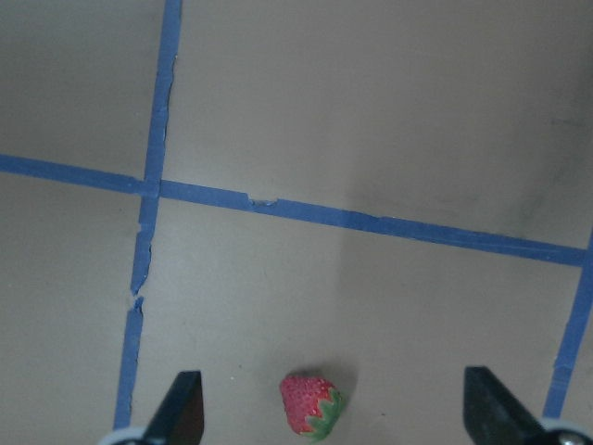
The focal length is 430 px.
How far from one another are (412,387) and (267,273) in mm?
106

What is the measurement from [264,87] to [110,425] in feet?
0.722

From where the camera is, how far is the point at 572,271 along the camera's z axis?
0.762ft

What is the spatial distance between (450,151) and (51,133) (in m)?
0.219

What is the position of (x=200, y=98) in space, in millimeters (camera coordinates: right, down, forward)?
(-53, -68, 233)

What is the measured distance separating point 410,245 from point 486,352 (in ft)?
0.247

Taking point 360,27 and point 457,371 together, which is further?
point 457,371

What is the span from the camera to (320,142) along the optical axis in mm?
232

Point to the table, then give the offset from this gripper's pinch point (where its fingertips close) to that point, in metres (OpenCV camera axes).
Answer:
(389, 111), offset (0.036, -0.117, 0.067)

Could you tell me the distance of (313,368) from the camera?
0.817 ft

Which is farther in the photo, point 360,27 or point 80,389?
point 80,389

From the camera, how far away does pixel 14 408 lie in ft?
0.862

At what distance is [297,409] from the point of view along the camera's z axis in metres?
0.226

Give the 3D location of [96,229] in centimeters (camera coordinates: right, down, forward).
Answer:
(-11.5, 0.3, 24.5)

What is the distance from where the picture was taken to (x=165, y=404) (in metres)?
0.122

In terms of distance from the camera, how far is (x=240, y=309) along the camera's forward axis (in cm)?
24.7

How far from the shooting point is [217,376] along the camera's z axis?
253 millimetres
